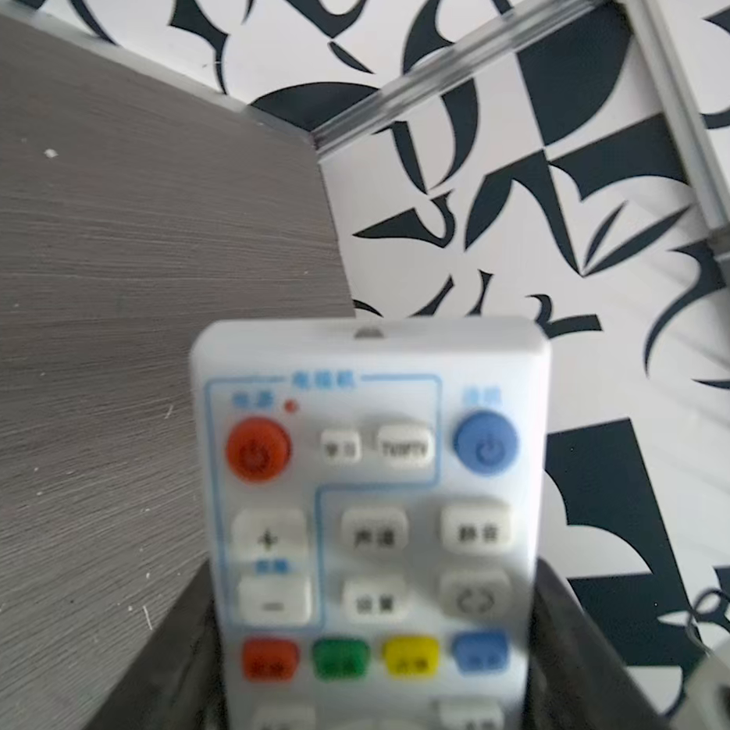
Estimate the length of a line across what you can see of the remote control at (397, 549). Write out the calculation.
Actual size ≈ 4.6 cm
Opposite edges: (208, 549), (535, 549)
Apparent size = 535 - 208 = 327 px
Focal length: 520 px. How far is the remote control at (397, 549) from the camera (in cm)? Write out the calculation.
Distance from the camera = focal length × actual size / apparent size = 520 × 4.6 / 327 = 7.3 cm
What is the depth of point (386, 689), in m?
0.08
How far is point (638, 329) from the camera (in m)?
0.62
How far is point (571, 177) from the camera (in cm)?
65.3
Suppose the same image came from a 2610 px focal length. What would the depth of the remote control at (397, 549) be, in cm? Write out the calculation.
Distance from the camera = focal length × actual size / apparent size = 2610 × 4.6 / 327 = 36.7 cm
